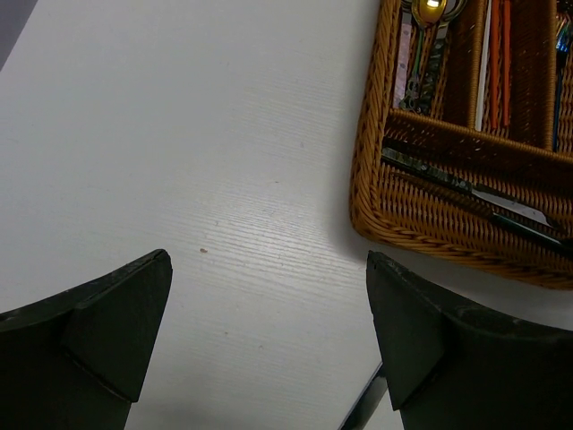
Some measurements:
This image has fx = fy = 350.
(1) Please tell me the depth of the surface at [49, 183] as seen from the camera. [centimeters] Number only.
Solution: 33.6
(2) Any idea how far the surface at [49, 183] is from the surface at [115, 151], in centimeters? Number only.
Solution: 6.7
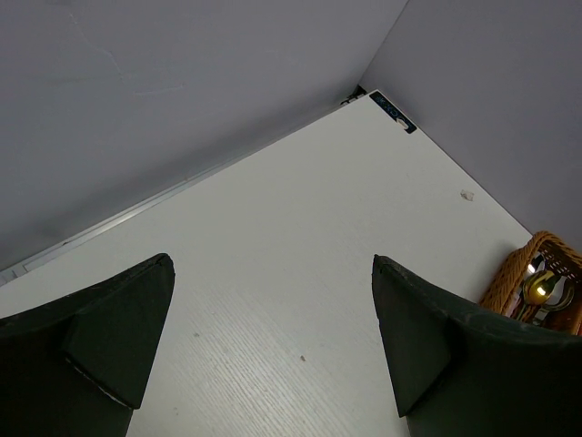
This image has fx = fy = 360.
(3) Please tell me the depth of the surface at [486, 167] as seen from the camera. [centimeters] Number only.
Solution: 64.3
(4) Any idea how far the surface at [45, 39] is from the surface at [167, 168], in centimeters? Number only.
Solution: 23.6
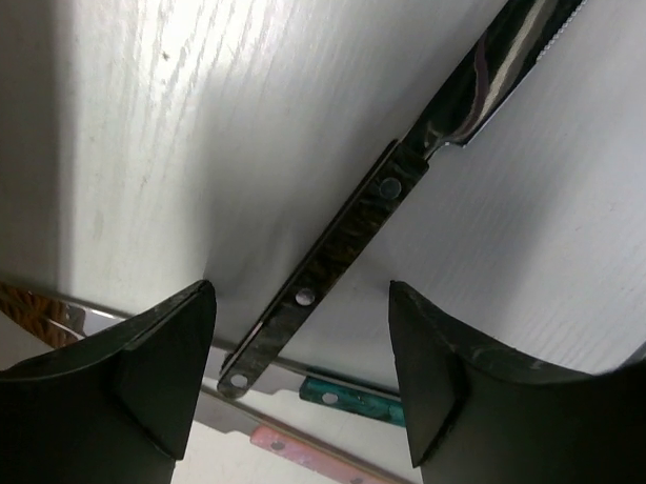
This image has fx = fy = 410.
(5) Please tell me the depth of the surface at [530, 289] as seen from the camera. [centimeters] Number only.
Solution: 15.0
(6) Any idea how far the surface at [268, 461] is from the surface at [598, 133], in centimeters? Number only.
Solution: 19.3
